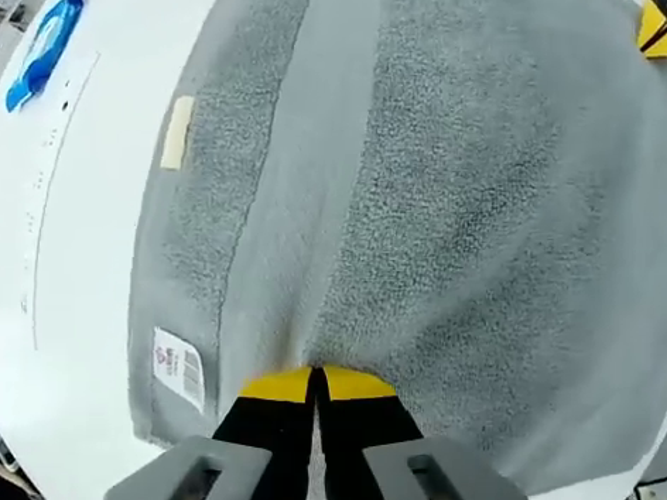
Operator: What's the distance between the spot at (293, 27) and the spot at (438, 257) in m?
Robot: 0.14 m
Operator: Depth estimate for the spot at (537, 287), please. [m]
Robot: 0.11 m
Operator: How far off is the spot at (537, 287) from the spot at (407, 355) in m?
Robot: 0.06 m
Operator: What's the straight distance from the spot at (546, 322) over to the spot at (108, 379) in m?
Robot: 0.25 m
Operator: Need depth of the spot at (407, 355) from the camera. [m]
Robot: 0.11 m
